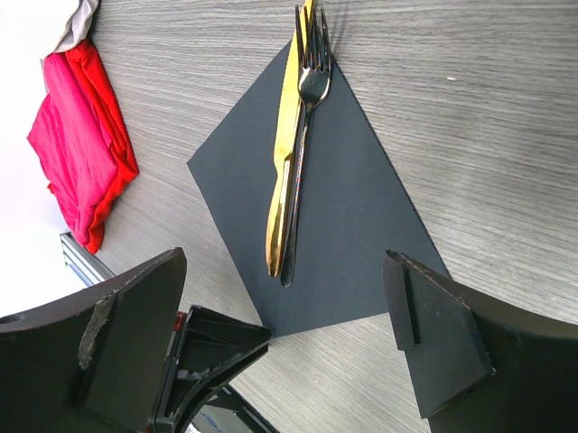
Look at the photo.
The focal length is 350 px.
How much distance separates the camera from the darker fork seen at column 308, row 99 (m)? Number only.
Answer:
0.241
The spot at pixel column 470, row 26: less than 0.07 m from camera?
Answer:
no
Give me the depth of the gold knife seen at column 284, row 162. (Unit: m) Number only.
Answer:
0.270
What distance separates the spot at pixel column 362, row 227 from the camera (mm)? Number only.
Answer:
243
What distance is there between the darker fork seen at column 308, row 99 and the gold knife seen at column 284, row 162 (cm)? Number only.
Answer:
5.2
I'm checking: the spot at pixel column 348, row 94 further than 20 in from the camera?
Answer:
no
